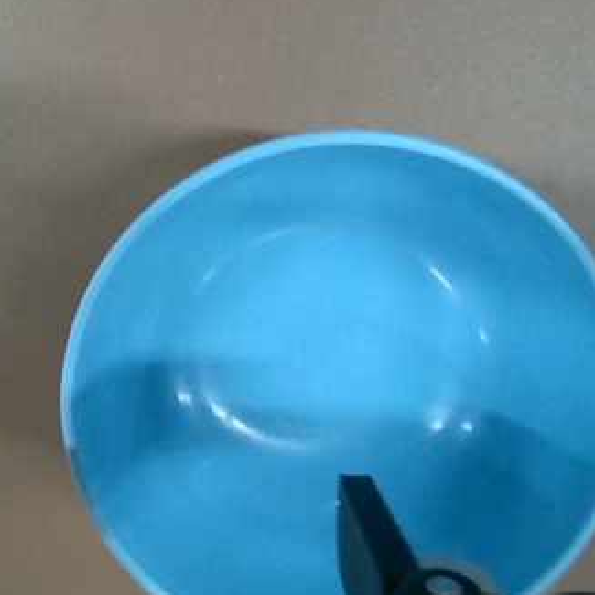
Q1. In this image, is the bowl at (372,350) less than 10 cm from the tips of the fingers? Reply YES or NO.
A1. YES

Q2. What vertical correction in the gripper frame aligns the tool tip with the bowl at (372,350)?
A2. up 2.2 cm

